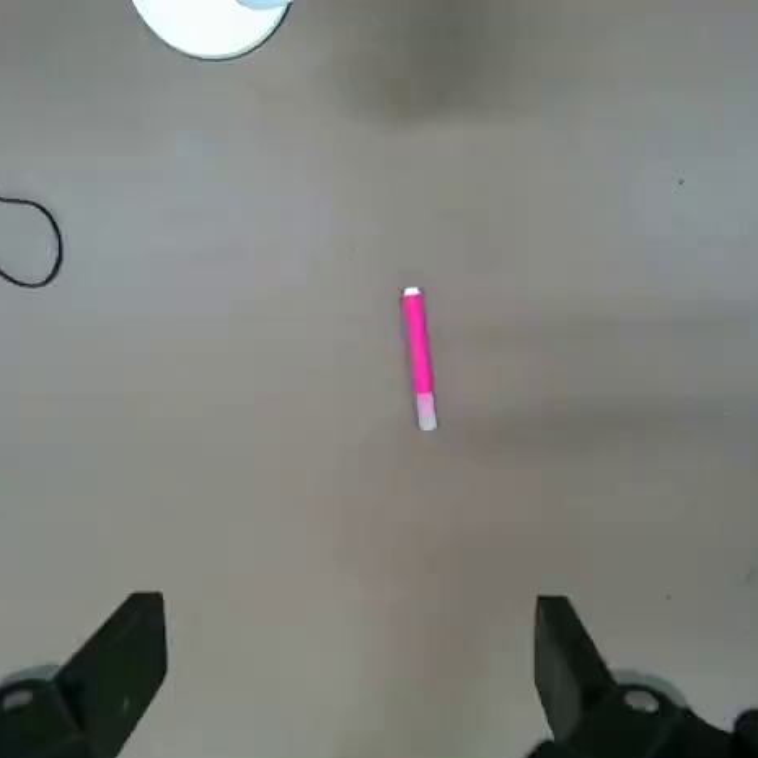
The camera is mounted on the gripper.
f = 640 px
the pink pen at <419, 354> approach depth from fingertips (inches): 17
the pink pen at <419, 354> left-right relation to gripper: right
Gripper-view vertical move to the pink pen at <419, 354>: up
